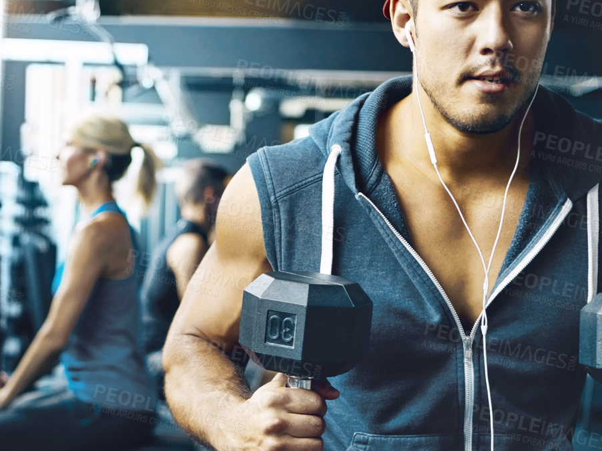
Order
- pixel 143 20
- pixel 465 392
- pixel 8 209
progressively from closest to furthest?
pixel 465 392 < pixel 8 209 < pixel 143 20

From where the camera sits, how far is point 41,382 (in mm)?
4427

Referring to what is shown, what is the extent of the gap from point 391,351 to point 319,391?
0.18 metres

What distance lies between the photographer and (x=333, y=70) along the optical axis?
7.23 meters

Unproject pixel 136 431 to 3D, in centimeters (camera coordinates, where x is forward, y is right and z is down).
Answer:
(271, -48, 60)

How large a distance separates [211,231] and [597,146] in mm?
3522

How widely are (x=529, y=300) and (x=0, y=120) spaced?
353 cm

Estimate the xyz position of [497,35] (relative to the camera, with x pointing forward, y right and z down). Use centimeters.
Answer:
(124, 24, -24)

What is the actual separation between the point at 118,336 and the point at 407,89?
1636 mm

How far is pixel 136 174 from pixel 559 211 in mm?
2742

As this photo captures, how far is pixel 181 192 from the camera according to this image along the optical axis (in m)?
4.06

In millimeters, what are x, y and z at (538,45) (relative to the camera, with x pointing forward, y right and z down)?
(1286, 303, -231)

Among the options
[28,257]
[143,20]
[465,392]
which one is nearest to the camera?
[465,392]

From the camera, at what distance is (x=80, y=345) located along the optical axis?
2834 millimetres

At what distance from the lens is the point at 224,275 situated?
4.55 ft

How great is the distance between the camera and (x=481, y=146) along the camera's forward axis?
55.2 inches

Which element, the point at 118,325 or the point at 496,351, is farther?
the point at 118,325

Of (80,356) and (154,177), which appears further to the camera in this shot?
(154,177)

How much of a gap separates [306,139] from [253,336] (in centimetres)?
40

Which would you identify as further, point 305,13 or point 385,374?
point 305,13

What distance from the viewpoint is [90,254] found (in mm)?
2826

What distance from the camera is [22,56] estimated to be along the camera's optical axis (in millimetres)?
4622

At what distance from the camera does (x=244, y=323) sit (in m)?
1.12
